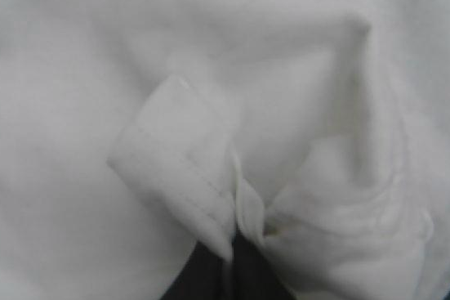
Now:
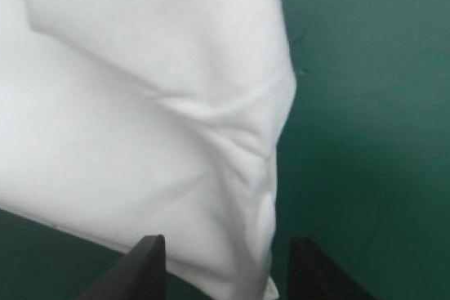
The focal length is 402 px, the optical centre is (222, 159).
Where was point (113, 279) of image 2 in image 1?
on the gripper
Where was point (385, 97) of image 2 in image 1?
out of view
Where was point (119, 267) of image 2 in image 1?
on the gripper
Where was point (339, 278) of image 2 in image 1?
on the gripper
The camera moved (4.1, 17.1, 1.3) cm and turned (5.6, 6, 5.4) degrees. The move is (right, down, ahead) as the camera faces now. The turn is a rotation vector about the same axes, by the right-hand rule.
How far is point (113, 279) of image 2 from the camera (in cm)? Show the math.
In image 1: it moves with the camera, so can't triangulate
Depth ≈ 9.1 cm
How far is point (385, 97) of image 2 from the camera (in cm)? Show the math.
In image 1: out of view, so can't triangulate
Depth ≈ 13.3 cm
